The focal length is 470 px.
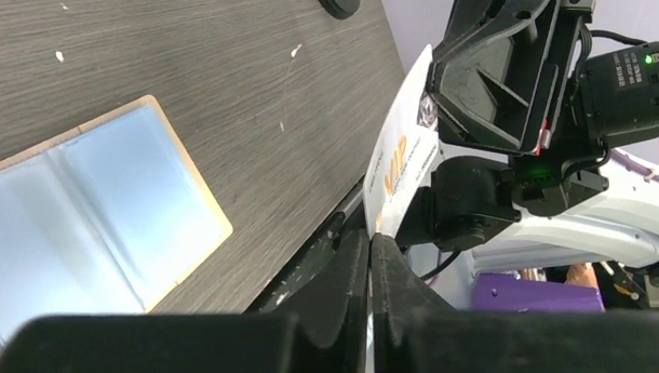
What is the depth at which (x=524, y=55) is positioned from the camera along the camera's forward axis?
0.236 metres

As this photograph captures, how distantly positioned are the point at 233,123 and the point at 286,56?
0.111m

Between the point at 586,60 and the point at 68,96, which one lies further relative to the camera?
the point at 586,60

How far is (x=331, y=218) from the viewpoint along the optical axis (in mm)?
456

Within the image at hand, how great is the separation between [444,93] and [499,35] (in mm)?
53

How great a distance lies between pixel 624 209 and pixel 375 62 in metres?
0.354

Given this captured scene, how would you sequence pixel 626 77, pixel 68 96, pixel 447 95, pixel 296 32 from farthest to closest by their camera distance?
pixel 296 32, pixel 626 77, pixel 68 96, pixel 447 95

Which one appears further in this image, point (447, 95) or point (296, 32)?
point (296, 32)

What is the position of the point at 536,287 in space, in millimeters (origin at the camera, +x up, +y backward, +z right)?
(-169, -751, 348)

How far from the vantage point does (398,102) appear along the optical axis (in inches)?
6.93

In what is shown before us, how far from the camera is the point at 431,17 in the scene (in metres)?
0.692

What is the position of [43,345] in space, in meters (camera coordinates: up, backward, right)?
(-0.011, -0.035, -0.020)

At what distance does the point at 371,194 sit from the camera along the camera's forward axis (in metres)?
0.167

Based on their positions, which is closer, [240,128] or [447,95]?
[447,95]

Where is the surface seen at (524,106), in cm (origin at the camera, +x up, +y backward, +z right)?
(4.1, -23.0, 10.0)

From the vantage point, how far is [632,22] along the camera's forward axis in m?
0.579

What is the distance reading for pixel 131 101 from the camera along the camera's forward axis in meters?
0.288

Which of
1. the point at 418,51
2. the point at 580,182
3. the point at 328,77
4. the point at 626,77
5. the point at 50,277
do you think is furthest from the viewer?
the point at 418,51

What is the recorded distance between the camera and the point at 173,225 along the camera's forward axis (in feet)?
0.931

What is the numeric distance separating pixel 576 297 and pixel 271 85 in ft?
1.963

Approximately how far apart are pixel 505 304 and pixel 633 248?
13.15 inches

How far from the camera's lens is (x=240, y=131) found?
1.198 ft

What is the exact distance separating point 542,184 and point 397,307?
0.301 meters
